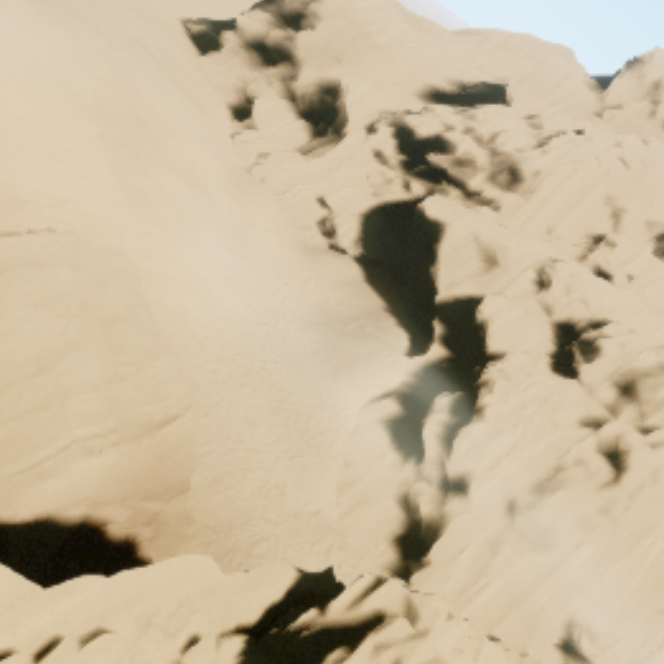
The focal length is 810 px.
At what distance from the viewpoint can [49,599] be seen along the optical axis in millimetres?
13714

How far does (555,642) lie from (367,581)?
19820 mm

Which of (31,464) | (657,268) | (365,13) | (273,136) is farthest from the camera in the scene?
(365,13)

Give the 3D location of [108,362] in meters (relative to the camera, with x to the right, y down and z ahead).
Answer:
(-6.79, 0.79, 24.81)

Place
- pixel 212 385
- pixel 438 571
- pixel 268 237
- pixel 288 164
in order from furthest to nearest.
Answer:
1. pixel 288 164
2. pixel 268 237
3. pixel 212 385
4. pixel 438 571

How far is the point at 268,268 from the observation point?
4776cm

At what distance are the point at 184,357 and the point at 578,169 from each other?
3301cm

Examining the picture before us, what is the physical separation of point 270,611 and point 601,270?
43709 millimetres

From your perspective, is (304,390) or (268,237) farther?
(268,237)

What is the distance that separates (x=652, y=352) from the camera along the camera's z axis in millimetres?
43155

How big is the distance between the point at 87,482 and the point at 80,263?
7.02 metres

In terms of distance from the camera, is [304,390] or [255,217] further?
[255,217]

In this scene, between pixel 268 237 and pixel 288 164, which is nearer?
pixel 268 237

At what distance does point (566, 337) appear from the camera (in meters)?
46.2

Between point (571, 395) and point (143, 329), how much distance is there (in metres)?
23.4

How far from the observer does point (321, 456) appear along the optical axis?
3639 cm

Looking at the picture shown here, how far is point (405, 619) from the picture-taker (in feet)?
51.3

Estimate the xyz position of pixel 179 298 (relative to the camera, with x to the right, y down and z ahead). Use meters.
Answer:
(-7.11, -1.71, 37.76)

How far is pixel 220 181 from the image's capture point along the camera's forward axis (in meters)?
51.8

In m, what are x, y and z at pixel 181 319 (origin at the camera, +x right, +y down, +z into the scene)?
(-6.82, -0.76, 36.95)

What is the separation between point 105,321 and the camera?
2557cm

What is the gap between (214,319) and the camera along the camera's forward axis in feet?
129

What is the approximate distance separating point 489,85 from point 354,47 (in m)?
12.8
